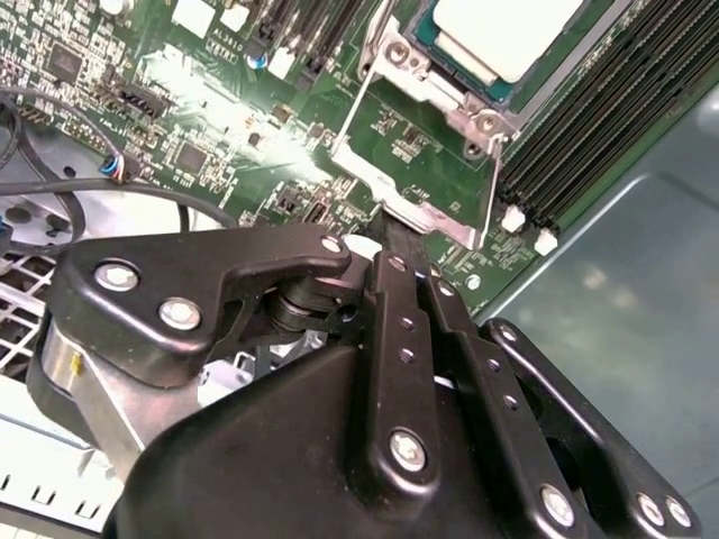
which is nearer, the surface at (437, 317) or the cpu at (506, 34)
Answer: The surface at (437, 317).
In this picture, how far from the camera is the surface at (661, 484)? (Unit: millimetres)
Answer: 89 millimetres.
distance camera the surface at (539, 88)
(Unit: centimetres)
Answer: 17.9 centimetres.
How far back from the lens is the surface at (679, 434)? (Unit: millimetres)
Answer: 129 millimetres.
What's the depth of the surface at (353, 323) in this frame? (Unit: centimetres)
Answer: 11.4 centimetres.
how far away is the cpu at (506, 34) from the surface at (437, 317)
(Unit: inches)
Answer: 4.5 inches.
